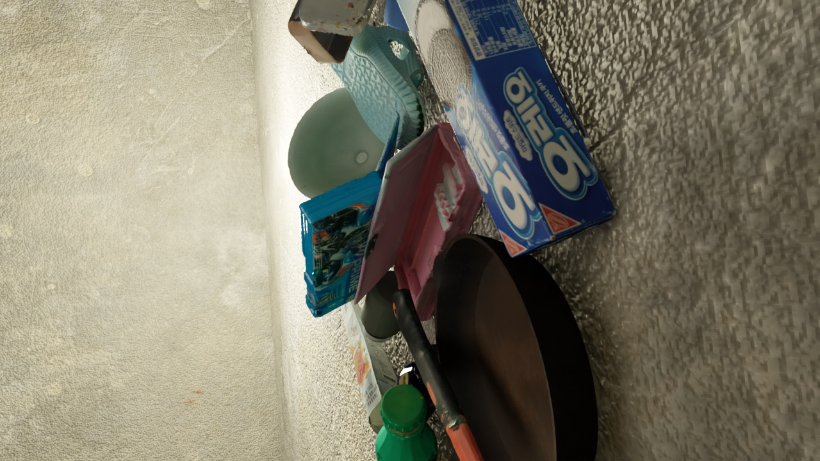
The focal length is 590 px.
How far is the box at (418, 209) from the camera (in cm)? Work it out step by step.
Edge pixels: (448, 122), (404, 288)
True span ~ 18.0 cm
Span in the image = sqrt((448 - 404)**2 + (288 - 122)**2) = 172 px
Depth = focal length * true span / span in the image = 590 * 18.0 / 172 = 61.7 cm
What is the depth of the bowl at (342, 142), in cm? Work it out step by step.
Edge pixels: (291, 178), (367, 124)
True span ~ 12.6 cm
Span in the image = sqrt((367 - 291)**2 + (178 - 124)**2) = 93 px
Depth = focal length * true span / span in the image = 590 * 12.6 / 93 = 79.9 cm
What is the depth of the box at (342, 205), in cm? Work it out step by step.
Edge pixels: (398, 116), (345, 304)
True span ~ 22.9 cm
Span in the image = sqrt((398 - 345)**2 + (304 - 116)**2) = 195 px
Depth = focal length * true span / span in the image = 590 * 22.9 / 195 = 69.3 cm
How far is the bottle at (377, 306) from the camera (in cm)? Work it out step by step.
Edge pixels: (386, 272), (388, 338)
True span ~ 8.7 cm
Span in the image = sqrt((388 - 386)**2 + (338 - 272)**2) = 66 px
Depth = focal length * true span / span in the image = 590 * 8.7 / 66 = 77.8 cm
